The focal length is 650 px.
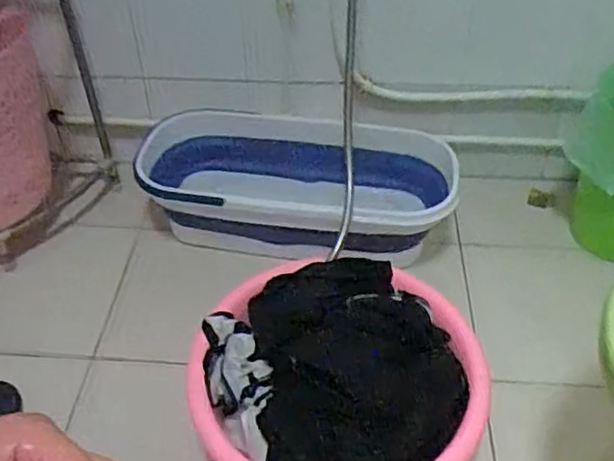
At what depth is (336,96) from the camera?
4.233 ft

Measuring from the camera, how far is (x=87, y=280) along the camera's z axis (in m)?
1.228

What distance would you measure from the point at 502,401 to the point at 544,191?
54.4 cm

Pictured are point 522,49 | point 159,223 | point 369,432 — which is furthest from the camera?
point 159,223

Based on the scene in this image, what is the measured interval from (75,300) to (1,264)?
0.477 feet

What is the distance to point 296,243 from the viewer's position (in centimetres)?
113.7

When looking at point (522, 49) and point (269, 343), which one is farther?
point (522, 49)

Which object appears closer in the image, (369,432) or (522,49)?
(369,432)

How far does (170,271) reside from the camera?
1.262 metres

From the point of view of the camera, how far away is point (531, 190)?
4.340ft

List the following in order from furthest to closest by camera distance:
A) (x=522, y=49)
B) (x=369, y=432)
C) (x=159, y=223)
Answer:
(x=159, y=223), (x=522, y=49), (x=369, y=432)

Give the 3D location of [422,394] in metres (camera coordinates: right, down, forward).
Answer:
(0.143, 0.202, 0.800)

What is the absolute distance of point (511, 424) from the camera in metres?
0.890

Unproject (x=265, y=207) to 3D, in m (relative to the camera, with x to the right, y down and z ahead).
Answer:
(-0.069, -0.038, 1.062)

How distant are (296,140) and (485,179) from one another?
0.409 m

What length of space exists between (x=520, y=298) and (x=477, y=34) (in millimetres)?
472

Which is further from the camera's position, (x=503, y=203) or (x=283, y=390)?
(x=503, y=203)

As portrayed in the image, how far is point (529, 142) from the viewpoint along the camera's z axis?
128.3 centimetres

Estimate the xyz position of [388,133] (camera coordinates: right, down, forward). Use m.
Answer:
(0.153, -0.182, 1.216)

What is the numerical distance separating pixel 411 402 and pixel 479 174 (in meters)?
0.685

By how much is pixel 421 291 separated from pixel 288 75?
1.886 ft

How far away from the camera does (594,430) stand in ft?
2.808

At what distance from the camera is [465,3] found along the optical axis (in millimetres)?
1067
